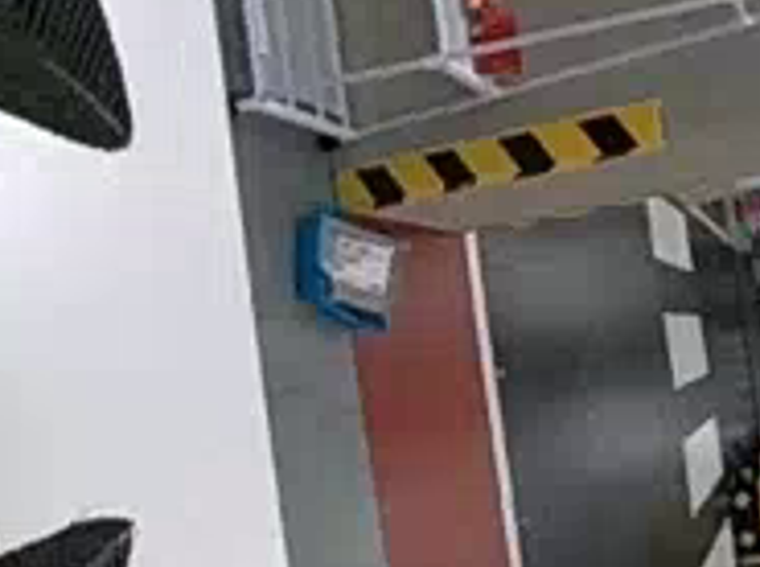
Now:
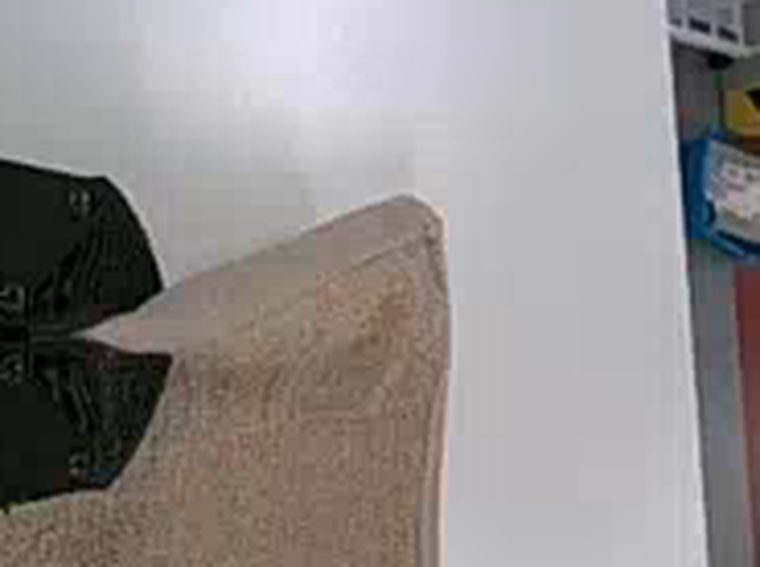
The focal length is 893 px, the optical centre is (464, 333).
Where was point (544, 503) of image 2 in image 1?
[84, 451]
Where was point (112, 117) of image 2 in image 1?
out of view
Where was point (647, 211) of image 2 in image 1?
[195, 176]
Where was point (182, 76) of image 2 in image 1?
out of view
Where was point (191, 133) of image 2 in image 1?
out of view
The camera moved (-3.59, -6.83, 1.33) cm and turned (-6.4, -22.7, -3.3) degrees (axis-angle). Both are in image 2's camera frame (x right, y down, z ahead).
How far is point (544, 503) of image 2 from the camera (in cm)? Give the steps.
Same point in image 1: (84, 451)
Lens distortion: small
Corrected for the turn = (84, 451) rotated by (6.4, 22.7, 3.3) degrees = (457, 334)
Shift in y = 334 − 503 = -169 px
Pixels from centre = 334 − 333 = 1 px
Depth = (focal length × move down − pixels from centre × move ahead) / shift = (893 × (-6.83) − 1 × 1.33) / (-169) = (-6099.19 − 1.33) / (-169) = -6100.52 / (-169) = 36.1 cm
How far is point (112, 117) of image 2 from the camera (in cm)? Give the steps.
Same point in image 1: out of view, so can't triangulate
Estimated depth ≈ 24.4 cm
